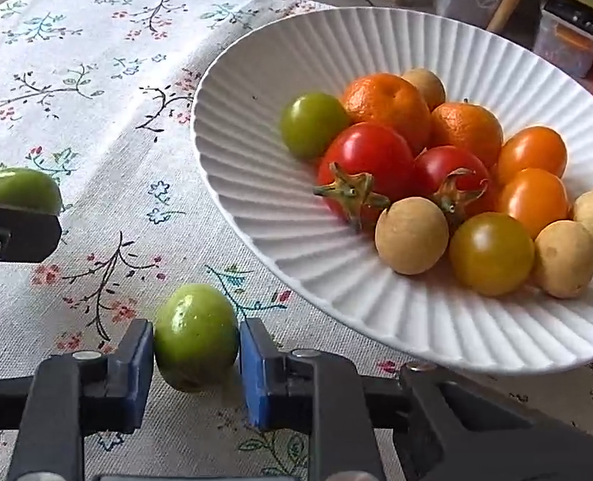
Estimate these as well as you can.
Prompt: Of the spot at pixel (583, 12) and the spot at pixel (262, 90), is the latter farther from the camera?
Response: No.

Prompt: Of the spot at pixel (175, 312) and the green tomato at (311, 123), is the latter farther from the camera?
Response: Yes.

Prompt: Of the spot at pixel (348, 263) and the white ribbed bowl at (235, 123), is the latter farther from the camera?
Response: Yes.

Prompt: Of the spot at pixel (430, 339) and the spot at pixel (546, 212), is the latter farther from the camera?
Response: Yes.

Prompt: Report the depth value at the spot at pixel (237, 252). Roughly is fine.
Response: Approx. 206mm.

